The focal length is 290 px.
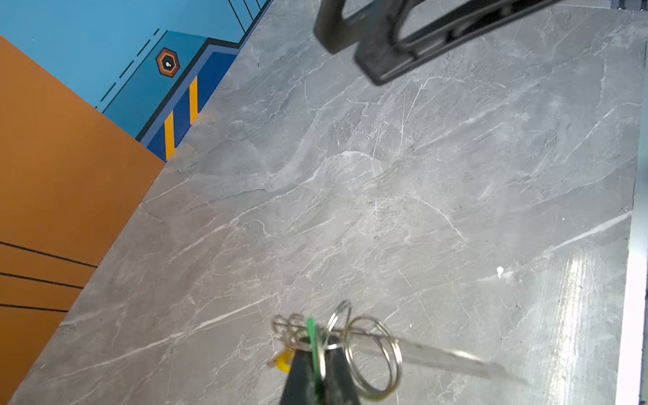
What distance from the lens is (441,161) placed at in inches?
17.33

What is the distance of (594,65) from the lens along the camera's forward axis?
44.6 cm

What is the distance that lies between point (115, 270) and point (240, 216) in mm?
231

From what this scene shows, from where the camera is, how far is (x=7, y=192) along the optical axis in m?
0.367

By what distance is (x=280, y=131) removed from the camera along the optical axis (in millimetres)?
528

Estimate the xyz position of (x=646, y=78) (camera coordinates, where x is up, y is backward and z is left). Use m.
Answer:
(0.168, -0.422, -0.468)

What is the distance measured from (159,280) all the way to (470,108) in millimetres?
560

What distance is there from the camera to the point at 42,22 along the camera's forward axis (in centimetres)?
34.3

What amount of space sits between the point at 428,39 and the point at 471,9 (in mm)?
16

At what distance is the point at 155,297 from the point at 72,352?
0.478 feet

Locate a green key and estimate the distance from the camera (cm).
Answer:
[311,334], 9.2 cm

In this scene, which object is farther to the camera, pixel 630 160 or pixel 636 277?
pixel 630 160

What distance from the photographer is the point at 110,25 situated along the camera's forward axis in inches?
16.08

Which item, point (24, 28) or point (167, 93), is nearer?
point (24, 28)

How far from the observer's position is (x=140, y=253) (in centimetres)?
49.4

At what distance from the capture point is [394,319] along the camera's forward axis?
0.377 meters

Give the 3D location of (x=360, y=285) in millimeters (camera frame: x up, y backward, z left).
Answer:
(-104, -400, -49)

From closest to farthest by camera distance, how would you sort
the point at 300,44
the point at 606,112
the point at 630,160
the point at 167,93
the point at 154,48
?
the point at 630,160 < the point at 606,112 < the point at 154,48 < the point at 167,93 < the point at 300,44
